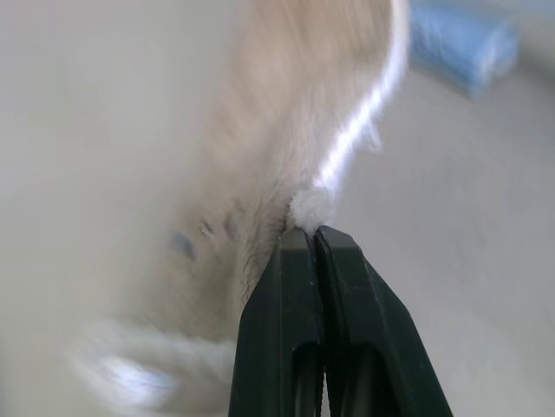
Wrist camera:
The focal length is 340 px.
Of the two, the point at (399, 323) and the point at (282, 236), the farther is the point at (282, 236).
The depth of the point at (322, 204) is 3.8 in.
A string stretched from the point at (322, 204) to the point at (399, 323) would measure 1.7 in.
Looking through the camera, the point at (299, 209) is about 3.7 in away.
